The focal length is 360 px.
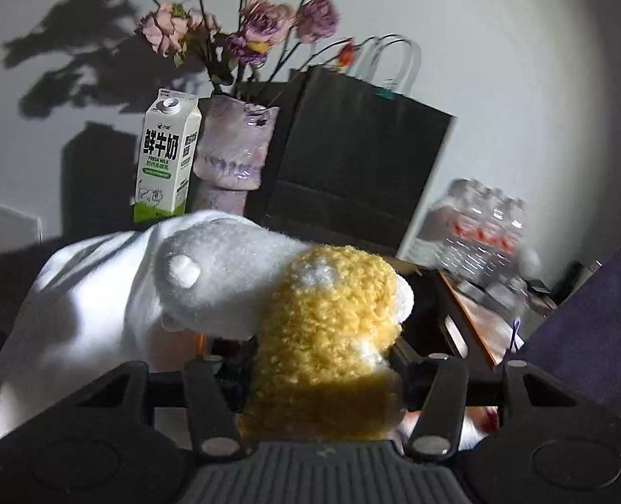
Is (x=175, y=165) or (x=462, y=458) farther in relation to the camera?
(x=175, y=165)

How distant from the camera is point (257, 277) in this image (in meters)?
0.121

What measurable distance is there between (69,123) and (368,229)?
66.3 cm

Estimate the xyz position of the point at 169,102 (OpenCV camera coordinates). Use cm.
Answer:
(-21.0, -21.9, 47.2)

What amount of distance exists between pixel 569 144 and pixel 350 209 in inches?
21.25

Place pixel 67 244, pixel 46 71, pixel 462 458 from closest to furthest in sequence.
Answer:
pixel 462 458 → pixel 46 71 → pixel 67 244

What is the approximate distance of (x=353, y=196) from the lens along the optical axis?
591 millimetres

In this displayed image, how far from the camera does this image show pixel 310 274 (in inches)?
4.43

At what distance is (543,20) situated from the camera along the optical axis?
50.9 cm

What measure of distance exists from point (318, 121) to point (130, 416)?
534 mm

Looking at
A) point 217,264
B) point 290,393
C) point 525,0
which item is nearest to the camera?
point 290,393

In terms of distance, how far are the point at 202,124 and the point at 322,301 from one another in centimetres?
51.9

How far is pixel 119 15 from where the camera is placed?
519 mm

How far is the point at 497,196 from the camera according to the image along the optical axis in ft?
2.251

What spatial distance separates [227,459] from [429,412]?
4.4 cm

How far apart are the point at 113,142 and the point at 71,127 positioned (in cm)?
12.1

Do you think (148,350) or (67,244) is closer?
(148,350)

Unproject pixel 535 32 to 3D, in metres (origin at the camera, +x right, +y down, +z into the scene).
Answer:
(0.450, -0.449, 0.525)

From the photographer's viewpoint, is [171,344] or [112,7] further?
[112,7]

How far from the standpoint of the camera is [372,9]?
53.1 centimetres

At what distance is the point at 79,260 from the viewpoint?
37.5 centimetres

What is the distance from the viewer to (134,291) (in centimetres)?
36.8

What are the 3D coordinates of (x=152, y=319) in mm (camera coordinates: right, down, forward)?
(-162, 68, 340)
